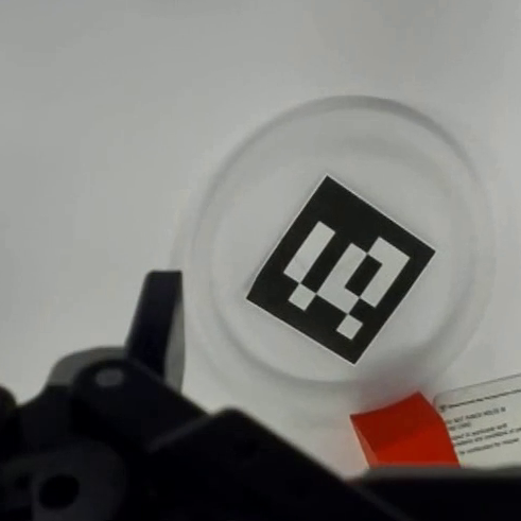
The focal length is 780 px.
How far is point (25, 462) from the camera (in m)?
0.11
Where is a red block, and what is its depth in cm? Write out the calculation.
Pixel: (403, 435)
Edge pixels: (364, 454), (445, 425)
Span in the image = sqrt((445 - 364)^2 + (454 - 425)^2) = 86 px
Real span: about 3.2 cm
Distance = focal length * real span / span in the image = 780 * 3.2 / 86 = 29.0 cm
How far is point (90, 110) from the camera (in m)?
0.27
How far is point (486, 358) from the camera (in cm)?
32.1
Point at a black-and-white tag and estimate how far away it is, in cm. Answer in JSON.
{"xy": [341, 271], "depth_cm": 30.0}
